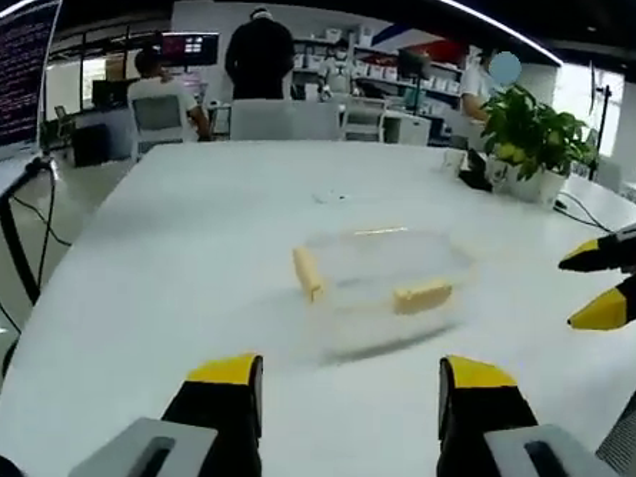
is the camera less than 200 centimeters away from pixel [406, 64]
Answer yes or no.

no

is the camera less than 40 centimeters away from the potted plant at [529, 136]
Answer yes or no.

no

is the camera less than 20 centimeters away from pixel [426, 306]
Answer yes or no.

no

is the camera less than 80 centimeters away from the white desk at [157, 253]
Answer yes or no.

yes

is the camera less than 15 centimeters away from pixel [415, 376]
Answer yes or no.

no

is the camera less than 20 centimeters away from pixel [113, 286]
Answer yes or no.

no

